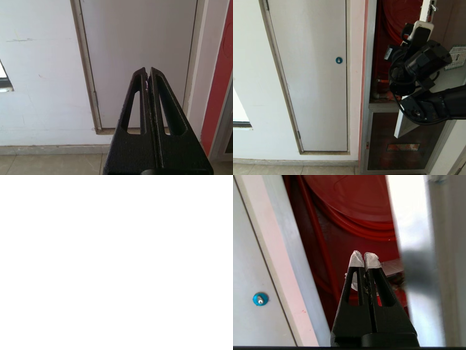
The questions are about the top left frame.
| distant one of pixel (x=167, y=66), the tiled floor at (x=24, y=170) | The tiled floor at (x=24, y=170) |
| farther from camera (pixel (x=86, y=91) vs pixel (x=66, y=124)) | Pixel (x=66, y=124) |
| distance from camera to pixel (x=47, y=118) | 129 cm |
